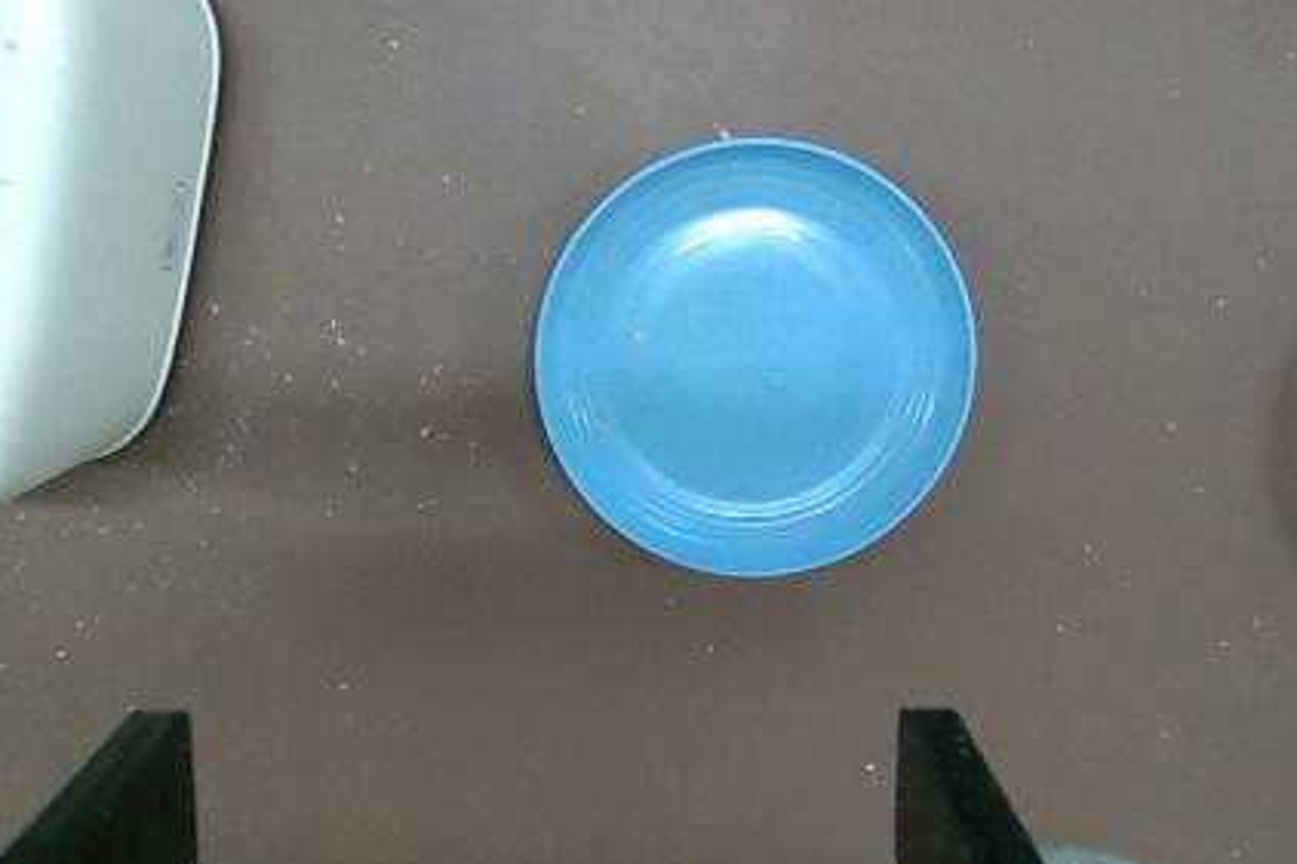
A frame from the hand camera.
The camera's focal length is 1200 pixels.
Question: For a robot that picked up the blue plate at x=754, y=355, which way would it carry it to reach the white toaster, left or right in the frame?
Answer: Left

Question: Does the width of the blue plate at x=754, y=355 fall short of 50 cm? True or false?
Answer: True

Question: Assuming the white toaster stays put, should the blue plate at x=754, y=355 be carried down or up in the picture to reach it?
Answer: Up

